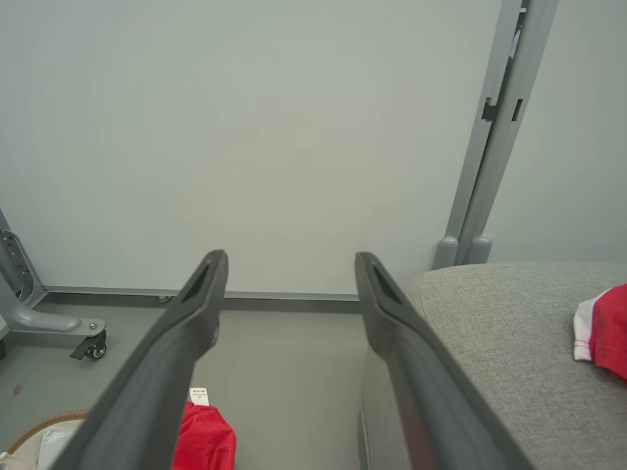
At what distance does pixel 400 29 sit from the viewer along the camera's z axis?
487mm

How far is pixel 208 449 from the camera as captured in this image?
365mm

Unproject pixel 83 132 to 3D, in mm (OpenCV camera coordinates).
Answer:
(-421, -189, 539)

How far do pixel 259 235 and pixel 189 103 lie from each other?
28.3 cm

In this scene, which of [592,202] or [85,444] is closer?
[85,444]

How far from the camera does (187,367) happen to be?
0.076 metres

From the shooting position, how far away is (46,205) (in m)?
0.611

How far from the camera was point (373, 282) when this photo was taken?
0.311 feet

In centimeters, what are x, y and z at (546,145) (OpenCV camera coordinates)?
(40.1, -15.3, 58.0)

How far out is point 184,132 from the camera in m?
0.549

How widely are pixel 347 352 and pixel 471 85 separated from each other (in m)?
0.548

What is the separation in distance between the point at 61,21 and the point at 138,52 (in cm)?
12.8

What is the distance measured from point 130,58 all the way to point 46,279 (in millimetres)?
579

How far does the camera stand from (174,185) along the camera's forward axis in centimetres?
59.8

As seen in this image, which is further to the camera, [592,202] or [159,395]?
[592,202]

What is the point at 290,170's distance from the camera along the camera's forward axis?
0.591 m

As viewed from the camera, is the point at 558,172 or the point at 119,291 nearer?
the point at 558,172

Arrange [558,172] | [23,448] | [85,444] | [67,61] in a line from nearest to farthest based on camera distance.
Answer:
[85,444]
[23,448]
[67,61]
[558,172]

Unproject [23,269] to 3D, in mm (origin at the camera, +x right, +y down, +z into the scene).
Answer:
(-686, 82, 677)

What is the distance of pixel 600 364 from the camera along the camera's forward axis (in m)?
0.250

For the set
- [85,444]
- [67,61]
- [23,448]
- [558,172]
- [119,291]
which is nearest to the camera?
[85,444]

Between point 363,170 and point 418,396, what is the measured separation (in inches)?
21.84

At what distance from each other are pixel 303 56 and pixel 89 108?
1.259ft
